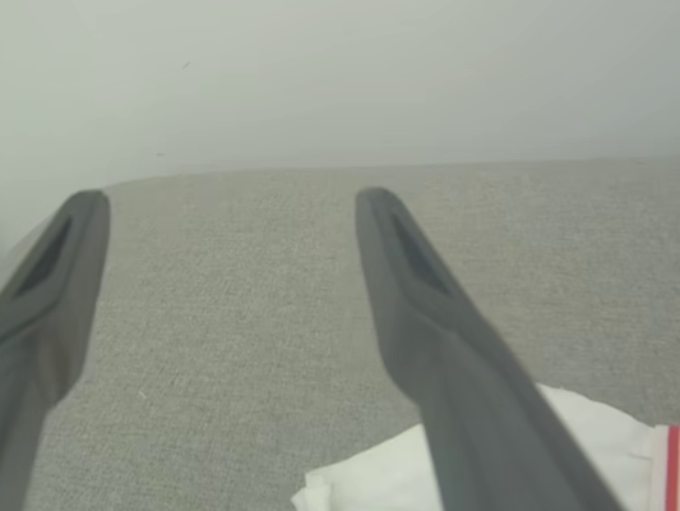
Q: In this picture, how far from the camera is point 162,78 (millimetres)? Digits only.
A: 687
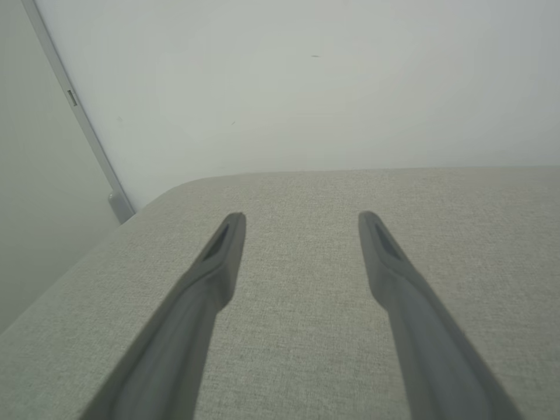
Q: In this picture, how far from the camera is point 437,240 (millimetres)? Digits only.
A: 264
